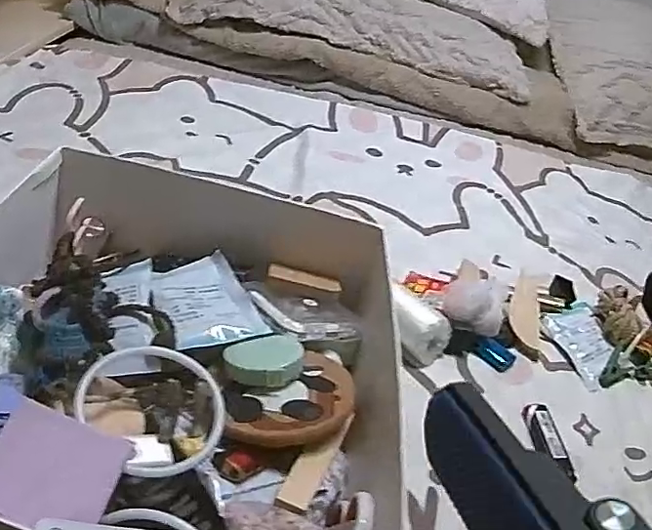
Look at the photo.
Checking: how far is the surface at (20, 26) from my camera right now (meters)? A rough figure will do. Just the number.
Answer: 0.88
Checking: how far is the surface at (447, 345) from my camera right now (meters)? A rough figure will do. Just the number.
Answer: 0.52
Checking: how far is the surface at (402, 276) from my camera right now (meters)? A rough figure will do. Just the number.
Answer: 0.61
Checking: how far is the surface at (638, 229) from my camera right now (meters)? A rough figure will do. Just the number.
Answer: 0.82
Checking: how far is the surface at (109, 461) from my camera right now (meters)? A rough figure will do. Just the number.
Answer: 0.27
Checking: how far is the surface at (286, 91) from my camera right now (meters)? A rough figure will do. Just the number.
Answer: 0.93
